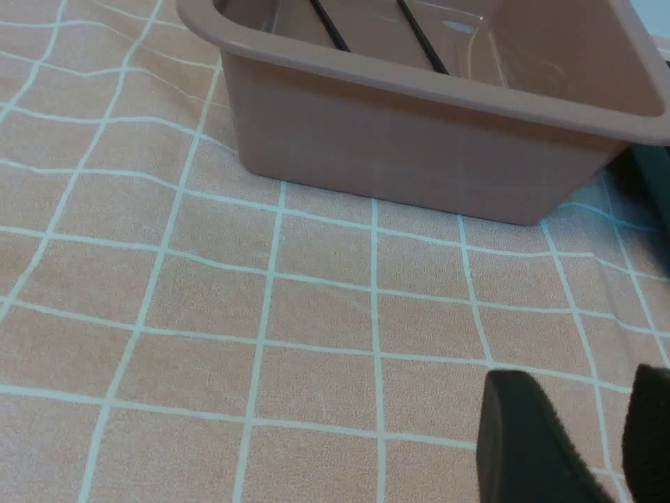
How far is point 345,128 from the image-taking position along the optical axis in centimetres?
27.4

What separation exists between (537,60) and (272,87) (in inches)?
8.64

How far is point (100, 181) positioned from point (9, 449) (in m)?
0.128

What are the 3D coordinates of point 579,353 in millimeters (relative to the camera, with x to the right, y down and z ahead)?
(107, 44, 275)

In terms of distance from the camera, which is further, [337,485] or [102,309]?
[102,309]

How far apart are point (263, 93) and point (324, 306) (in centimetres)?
9.2

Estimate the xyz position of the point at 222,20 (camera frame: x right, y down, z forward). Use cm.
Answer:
(-4.3, -8.9, 24.4)

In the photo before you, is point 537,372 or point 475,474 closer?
point 475,474

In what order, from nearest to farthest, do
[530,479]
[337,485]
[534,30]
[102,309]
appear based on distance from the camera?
[530,479]
[337,485]
[102,309]
[534,30]

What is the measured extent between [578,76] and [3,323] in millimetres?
307

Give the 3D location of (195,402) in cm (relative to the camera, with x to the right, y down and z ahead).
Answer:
(-5.0, 5.4, 22.4)

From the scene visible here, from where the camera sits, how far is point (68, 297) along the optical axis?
0.243 metres

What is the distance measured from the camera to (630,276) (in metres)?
0.320

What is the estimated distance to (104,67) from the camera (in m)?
0.345

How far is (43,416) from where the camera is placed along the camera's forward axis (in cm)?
21.0

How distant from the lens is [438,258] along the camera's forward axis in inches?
11.77

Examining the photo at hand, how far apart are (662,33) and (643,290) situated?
338mm

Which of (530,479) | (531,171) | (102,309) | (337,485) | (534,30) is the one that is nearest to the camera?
(530,479)

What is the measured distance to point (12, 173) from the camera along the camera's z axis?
280 millimetres

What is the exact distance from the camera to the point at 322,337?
0.254 meters

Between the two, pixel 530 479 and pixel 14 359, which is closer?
pixel 530 479

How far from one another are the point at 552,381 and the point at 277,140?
0.158 meters

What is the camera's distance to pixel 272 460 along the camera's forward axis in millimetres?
215
